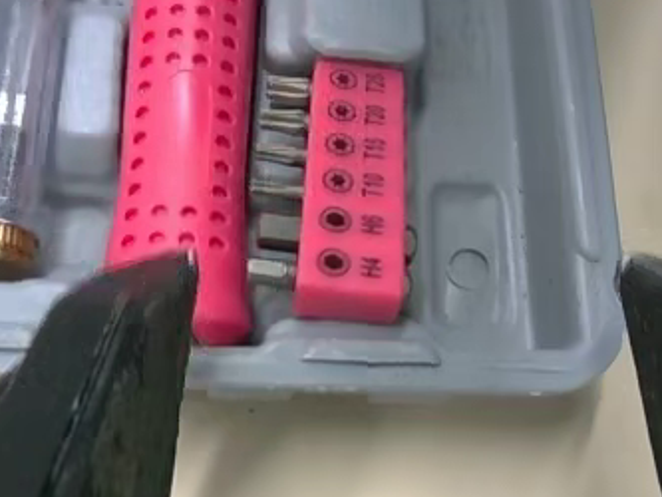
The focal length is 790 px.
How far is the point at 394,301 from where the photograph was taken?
0.395ft

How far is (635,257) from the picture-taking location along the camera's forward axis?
97mm

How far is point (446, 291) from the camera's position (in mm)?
140

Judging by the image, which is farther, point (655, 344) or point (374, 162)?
point (374, 162)

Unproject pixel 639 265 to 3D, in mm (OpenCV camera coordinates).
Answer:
(38, 2, 94)

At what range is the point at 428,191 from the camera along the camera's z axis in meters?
0.14

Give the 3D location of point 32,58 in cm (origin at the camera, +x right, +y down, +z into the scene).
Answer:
(-5.0, -3.2, 13.6)

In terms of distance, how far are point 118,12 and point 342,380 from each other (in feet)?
0.26

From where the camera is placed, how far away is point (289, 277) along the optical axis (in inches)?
5.01

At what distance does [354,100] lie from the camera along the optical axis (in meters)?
0.14

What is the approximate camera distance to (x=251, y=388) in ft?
0.38

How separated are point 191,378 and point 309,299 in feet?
0.07

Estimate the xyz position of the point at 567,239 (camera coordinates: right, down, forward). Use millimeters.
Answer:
(40, -1, 131)

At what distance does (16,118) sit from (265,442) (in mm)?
69

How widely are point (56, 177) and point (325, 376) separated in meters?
0.06

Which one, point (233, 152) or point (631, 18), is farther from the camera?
point (631, 18)

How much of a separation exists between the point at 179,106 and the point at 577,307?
72mm

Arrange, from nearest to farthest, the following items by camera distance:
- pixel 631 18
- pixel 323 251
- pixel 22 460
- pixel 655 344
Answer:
pixel 22 460, pixel 655 344, pixel 323 251, pixel 631 18

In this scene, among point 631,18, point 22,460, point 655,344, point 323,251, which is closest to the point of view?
point 22,460

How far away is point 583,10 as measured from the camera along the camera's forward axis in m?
0.15

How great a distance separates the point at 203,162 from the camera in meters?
0.13
